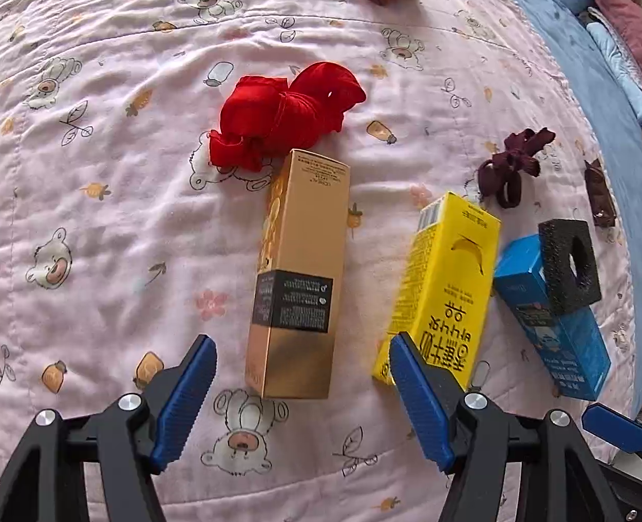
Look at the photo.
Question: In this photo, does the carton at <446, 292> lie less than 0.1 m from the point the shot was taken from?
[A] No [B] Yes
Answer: A

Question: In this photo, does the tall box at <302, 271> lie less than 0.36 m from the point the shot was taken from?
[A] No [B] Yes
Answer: B

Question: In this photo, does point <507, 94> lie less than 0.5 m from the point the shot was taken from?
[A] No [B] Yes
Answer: B

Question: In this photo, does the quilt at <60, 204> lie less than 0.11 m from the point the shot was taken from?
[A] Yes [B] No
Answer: B

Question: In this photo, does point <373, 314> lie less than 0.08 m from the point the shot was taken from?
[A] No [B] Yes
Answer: A

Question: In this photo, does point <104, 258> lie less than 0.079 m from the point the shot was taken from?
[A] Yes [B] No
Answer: B

